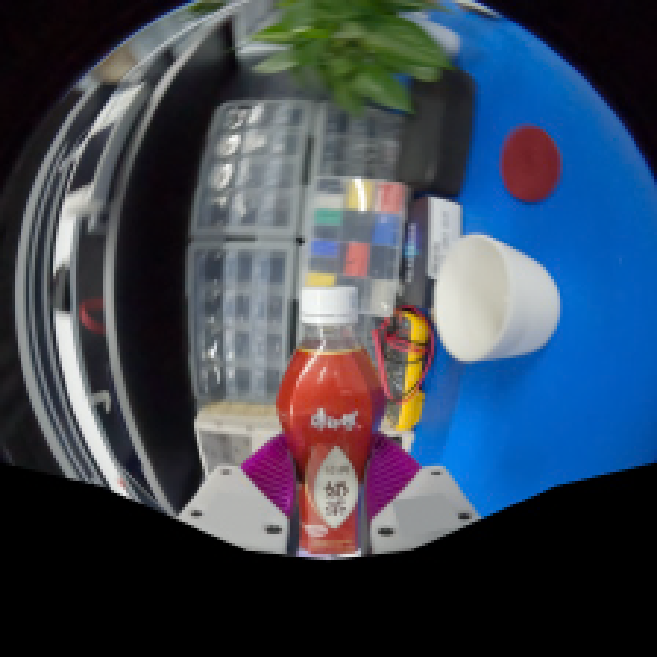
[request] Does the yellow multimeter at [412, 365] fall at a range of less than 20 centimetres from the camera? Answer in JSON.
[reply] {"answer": false}
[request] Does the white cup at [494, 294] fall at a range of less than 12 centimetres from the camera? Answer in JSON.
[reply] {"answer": false}
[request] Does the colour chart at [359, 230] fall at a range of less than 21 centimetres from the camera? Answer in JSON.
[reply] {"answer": false}
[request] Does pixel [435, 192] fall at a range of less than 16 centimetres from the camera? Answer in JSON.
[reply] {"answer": false}
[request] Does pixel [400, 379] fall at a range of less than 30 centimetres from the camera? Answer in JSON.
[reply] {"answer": false}
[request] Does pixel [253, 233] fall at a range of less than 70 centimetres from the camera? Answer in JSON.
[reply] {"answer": true}
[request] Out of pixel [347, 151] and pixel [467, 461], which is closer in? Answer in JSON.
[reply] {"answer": "pixel [467, 461]"}
